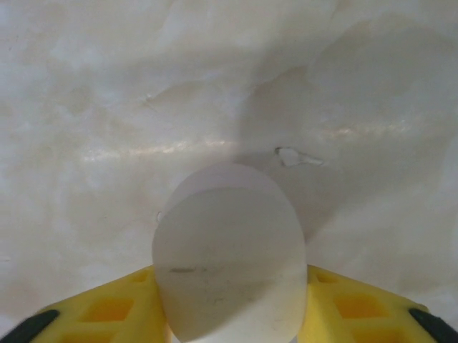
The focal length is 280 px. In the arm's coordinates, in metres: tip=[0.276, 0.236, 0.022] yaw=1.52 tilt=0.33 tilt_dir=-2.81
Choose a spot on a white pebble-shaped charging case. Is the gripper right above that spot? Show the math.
White pebble-shaped charging case: at (229, 264)
Where the gripper would land: (231, 280)
Error right in the picture ≈ 0.001 m
Error up in the picture ≈ 0.014 m
Picture right, in the arm's axes = (cos(yaw), sin(yaw)) = (cos(1.52), sin(1.52)) = (0.051, 0.999)
Picture up, in the arm's axes = (-sin(yaw), cos(yaw)) = (-0.999, 0.051)
Move = error right × picture right + error up × picture up = 0.001 × (0.051, 0.999) + 0.014 × (-0.999, 0.051) = (-0.014, 0.002) m
Goal = tip + move = (0.276, 0.236) + (-0.014, 0.002) = (0.262, 0.238) m
Length of the move = √((-0.014)² + 0.002²) = 0.014 m
Lined up (within 0.02 m)? 0.014 < 0.02, so yes
